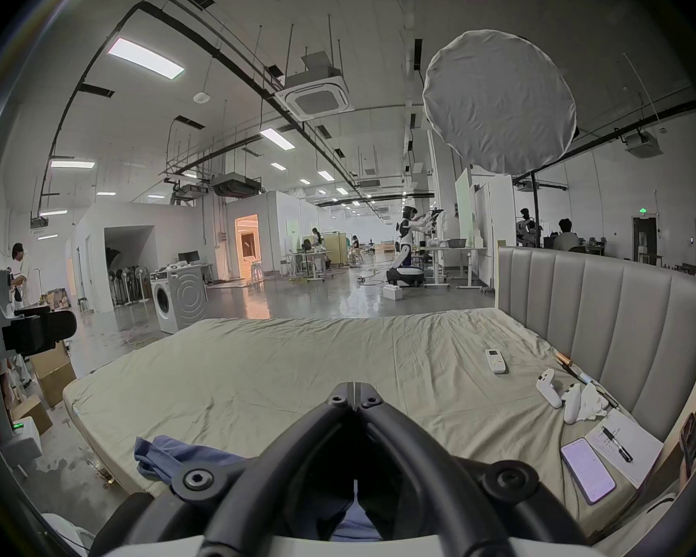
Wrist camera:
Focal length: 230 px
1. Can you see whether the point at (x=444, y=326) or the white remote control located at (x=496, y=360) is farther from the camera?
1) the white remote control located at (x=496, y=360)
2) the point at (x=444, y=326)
2
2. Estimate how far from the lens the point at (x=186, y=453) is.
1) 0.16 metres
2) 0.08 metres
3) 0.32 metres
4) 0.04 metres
3
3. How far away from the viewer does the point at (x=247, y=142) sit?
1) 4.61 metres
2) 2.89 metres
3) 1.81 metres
1
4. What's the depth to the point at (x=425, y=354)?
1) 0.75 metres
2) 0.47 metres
1
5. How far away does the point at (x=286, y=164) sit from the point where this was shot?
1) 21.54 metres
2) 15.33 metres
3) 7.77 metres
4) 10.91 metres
3
